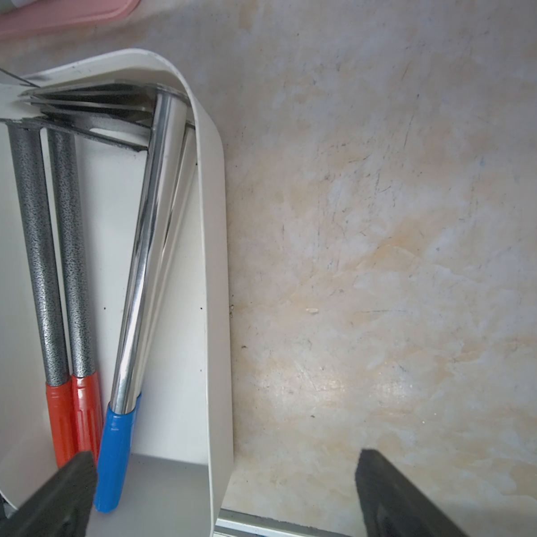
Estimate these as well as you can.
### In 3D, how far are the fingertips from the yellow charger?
Not found.

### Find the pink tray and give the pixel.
(46, 23)

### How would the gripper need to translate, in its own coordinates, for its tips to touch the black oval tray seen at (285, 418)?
Can't see any black oval tray.

